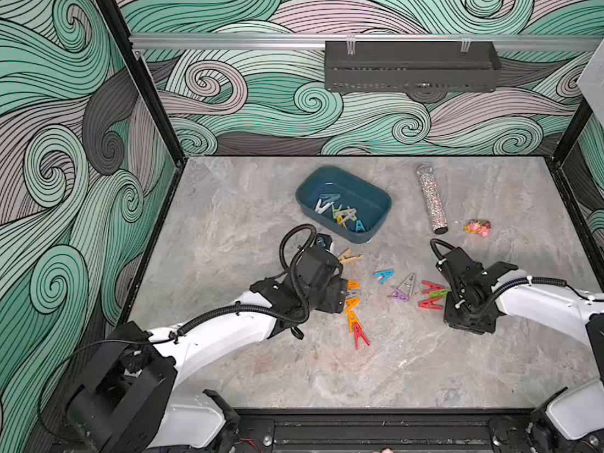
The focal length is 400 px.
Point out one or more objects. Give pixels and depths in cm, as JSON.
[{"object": "grey clothespin", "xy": [408, 287], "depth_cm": 95.0}, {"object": "red clothespin", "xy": [359, 332], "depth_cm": 87.8}, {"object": "red clothespin", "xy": [429, 287], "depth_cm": 95.2}, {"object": "pink strawberry bear toy", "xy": [476, 226], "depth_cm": 103.6}, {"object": "rhinestone silver microphone", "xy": [439, 220], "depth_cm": 104.4}, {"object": "teal storage box", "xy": [347, 205], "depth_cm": 111.1}]
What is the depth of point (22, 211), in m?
0.687
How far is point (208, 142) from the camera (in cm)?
123.9
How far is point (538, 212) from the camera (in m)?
1.109
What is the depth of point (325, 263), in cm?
67.6
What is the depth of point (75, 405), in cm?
43.5
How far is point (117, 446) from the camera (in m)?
0.409
